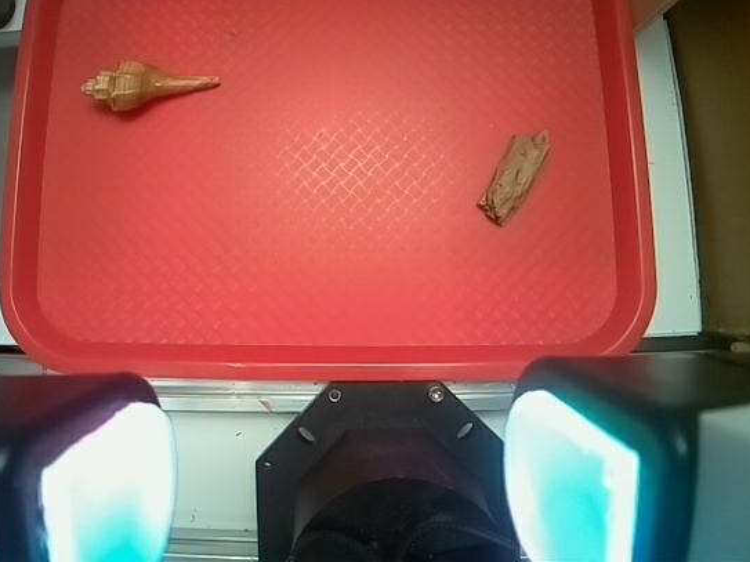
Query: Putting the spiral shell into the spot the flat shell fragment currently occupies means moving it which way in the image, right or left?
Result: Right.
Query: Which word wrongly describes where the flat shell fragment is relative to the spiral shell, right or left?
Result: Left.
